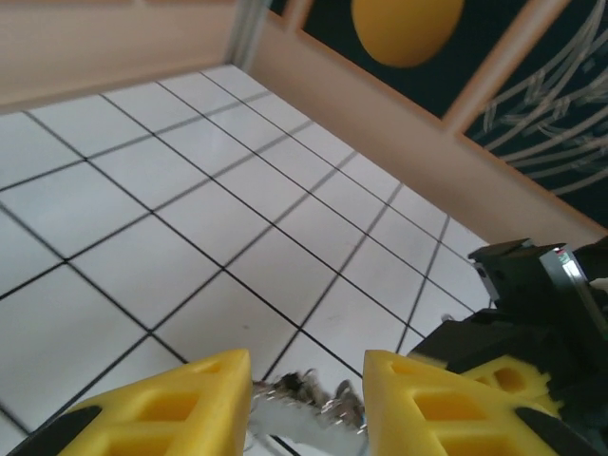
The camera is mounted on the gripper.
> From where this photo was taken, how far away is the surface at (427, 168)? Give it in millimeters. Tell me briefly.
Seen from the camera, the surface at (427, 168) lies at a depth of 699 mm.
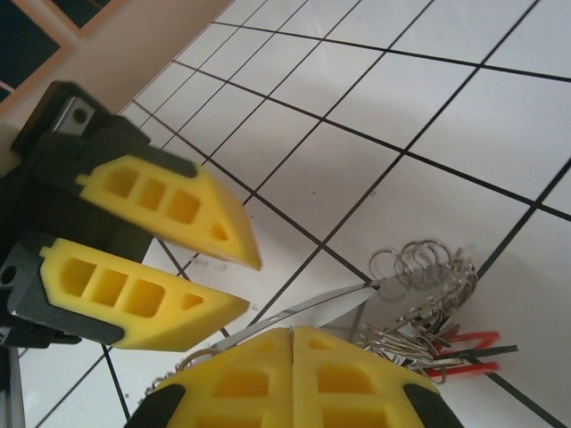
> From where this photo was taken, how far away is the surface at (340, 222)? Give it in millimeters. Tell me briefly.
Seen from the camera, the surface at (340, 222) lies at a depth of 275 mm.
